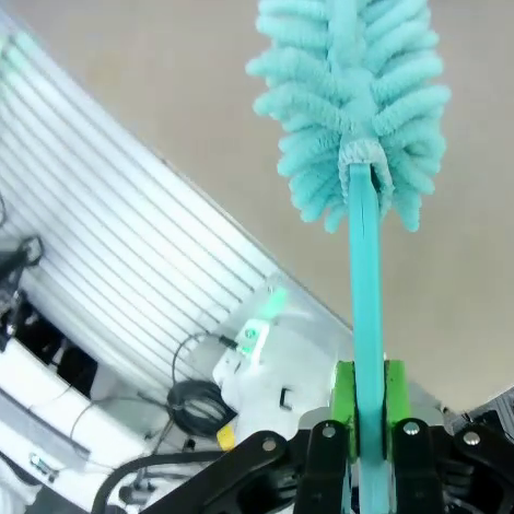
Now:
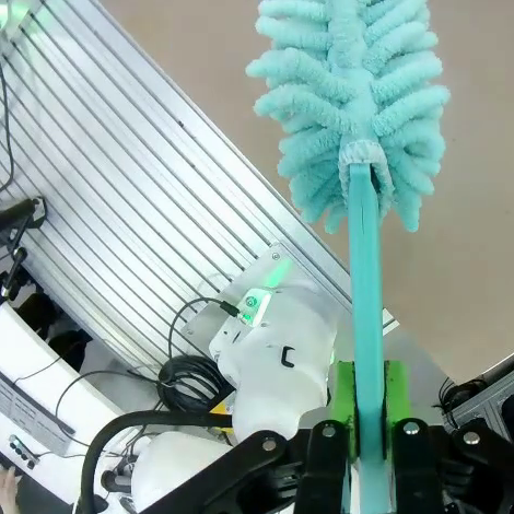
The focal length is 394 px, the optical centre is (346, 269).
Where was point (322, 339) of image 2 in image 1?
[322, 370]
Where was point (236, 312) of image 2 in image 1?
[235, 345]
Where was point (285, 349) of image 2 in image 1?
[284, 390]
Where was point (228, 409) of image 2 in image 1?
[234, 431]
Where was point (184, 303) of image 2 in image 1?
[185, 334]
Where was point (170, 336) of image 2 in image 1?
[174, 362]
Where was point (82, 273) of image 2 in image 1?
[84, 306]
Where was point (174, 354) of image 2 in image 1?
[180, 379]
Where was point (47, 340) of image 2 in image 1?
[56, 368]
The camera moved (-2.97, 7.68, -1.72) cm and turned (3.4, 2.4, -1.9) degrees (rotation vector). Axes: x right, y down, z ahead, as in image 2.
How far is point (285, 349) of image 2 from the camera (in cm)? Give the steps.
In image 1: (284, 390)
Lens distortion: too large to triangulate
Depth: about 47.4 cm
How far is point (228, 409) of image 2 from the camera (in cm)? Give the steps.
In image 1: (234, 431)
Lens distortion: too large to triangulate
Depth: about 62.3 cm
